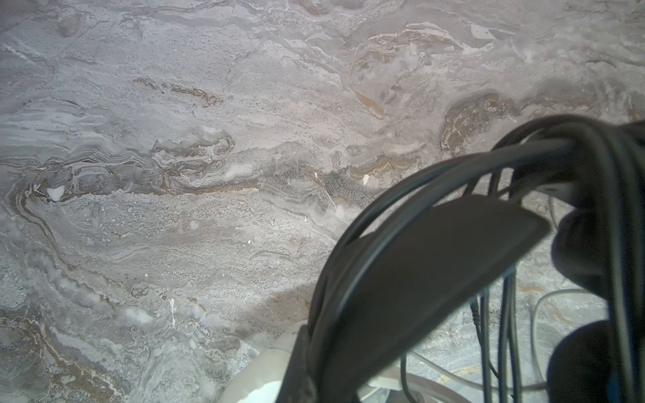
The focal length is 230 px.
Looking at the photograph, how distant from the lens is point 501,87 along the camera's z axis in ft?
0.98

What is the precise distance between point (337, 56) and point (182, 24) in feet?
0.72

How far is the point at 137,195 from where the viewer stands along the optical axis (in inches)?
11.01

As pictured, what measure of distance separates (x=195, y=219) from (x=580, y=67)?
53.4 centimetres

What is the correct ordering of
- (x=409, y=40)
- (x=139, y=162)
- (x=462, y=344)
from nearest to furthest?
(x=462, y=344)
(x=139, y=162)
(x=409, y=40)

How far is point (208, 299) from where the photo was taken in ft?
0.86

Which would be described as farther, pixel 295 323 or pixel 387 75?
pixel 387 75

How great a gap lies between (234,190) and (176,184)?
0.241ft

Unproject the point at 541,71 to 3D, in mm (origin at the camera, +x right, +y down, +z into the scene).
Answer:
(300, -170, 301)

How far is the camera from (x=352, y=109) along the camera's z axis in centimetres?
29.4

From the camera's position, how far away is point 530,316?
0.26 m

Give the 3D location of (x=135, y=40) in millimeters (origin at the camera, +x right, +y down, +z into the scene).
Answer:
(-246, -214, 309)

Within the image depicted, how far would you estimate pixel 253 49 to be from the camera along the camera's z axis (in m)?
0.31

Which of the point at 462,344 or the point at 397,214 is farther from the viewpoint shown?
the point at 462,344

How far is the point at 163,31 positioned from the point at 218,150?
0.599ft

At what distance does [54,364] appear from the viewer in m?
0.25

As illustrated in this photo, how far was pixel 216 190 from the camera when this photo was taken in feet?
0.92

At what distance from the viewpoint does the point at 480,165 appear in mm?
67

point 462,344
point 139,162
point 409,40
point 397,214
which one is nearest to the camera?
point 397,214

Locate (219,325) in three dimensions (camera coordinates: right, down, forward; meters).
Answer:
(-0.110, 0.126, 0.259)

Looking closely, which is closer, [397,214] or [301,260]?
[397,214]

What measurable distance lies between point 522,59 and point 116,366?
24.21 inches

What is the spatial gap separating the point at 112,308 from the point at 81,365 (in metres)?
0.06
